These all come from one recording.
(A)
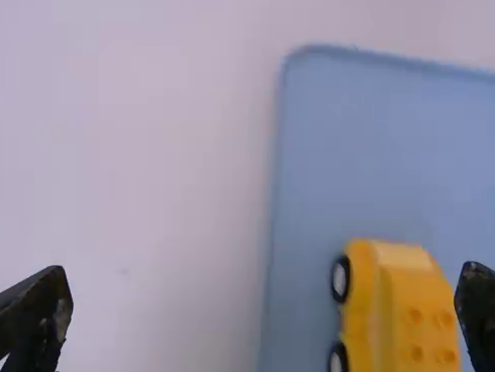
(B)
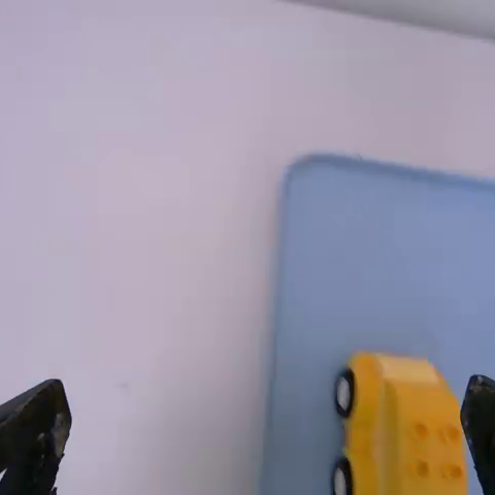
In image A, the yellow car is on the right.
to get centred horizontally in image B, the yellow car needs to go left.
